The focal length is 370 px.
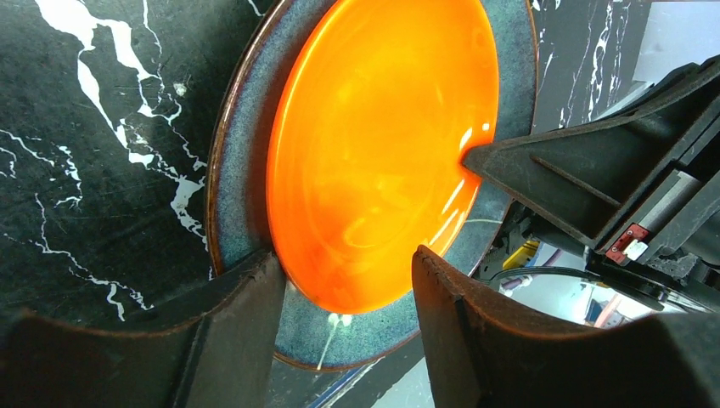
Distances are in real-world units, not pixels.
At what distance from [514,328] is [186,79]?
130mm

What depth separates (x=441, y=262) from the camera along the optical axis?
118 mm

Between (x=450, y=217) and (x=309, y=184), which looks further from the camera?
(x=450, y=217)

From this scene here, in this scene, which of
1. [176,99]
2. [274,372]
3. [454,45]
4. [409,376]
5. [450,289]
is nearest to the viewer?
[450,289]

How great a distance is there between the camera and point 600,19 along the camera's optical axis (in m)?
0.332

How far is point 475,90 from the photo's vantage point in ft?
0.642

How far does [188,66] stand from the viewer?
0.130m

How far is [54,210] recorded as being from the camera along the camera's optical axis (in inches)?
4.69

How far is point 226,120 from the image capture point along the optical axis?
0.365 ft

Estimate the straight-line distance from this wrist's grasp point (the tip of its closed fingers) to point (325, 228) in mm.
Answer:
21

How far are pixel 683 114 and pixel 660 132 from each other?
0.011 metres

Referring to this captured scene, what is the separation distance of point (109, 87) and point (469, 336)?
129mm

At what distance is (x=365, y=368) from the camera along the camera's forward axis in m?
0.273

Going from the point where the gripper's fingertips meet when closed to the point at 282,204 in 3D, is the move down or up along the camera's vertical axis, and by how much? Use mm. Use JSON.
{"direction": "up", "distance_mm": 19}

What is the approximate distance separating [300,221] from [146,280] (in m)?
0.066

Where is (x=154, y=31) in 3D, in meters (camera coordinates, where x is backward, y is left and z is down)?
(-0.120, 0.066, -0.058)

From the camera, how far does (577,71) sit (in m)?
0.338

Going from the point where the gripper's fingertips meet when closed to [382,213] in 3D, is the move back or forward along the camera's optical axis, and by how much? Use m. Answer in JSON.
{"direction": "forward", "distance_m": 0.041}

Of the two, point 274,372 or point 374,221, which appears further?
point 274,372

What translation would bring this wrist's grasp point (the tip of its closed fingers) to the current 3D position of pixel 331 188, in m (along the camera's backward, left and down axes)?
(-0.014, 0.007, -0.026)

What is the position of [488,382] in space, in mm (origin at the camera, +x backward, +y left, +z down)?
(-66, -25, 32)

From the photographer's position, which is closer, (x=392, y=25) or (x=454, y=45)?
(x=392, y=25)

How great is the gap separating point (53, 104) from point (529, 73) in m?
0.226

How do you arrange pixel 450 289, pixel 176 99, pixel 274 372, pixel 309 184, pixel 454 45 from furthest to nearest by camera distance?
pixel 274 372
pixel 454 45
pixel 309 184
pixel 176 99
pixel 450 289

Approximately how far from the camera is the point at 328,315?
183 mm

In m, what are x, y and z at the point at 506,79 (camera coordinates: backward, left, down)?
(-0.210, -0.088, -0.073)

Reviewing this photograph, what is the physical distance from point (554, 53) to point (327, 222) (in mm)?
256
